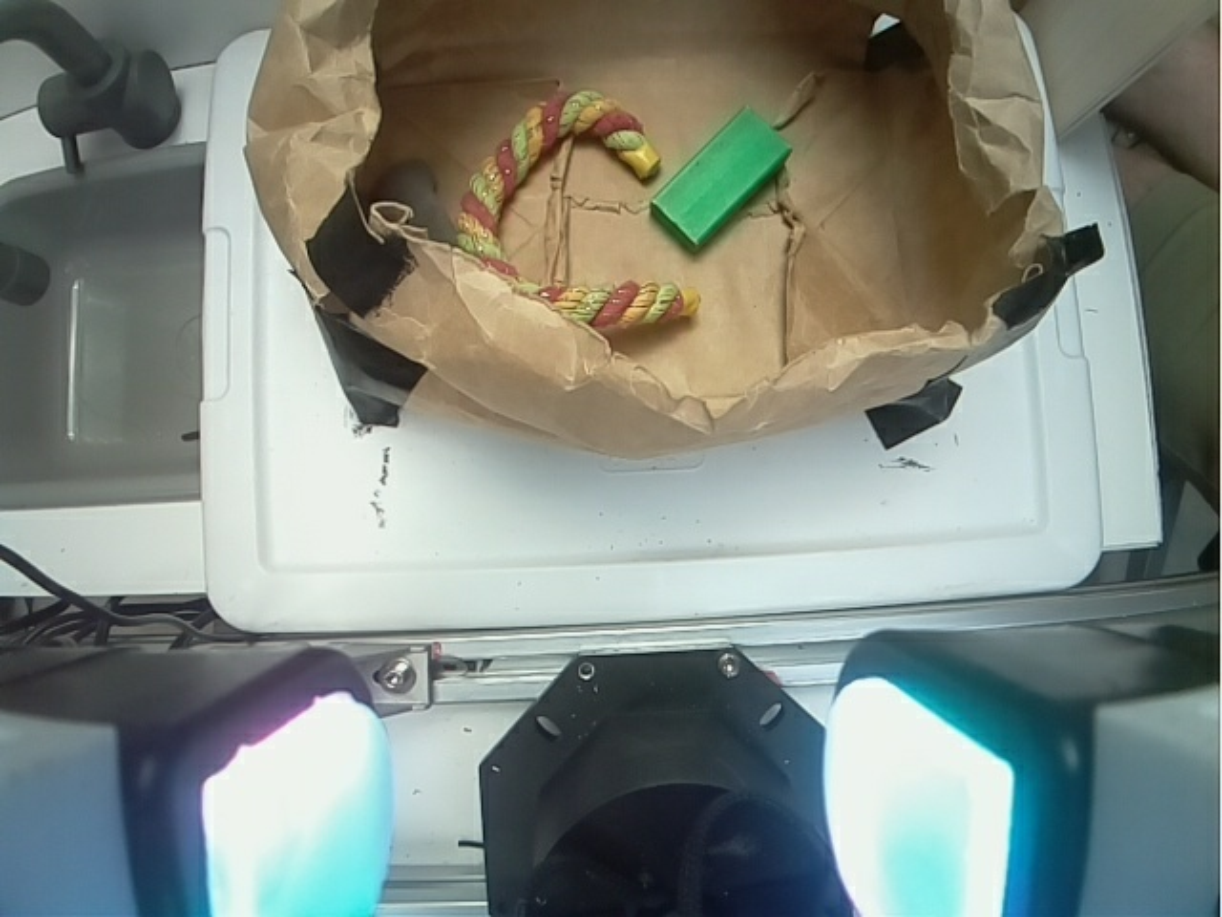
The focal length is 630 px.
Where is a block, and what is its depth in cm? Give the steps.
Location: (718, 176)
Edges: (671, 229), (772, 128)
Size in pixels = sqrt((772 - 671)^2 + (229 - 128)^2) = 143 px
Actual size: about 6.4 cm
Depth = focal length * actual size / size in pixels = 630 * 6.4 / 143 = 28.2 cm
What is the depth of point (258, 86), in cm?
18.8
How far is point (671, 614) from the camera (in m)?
0.27
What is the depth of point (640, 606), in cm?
27.4
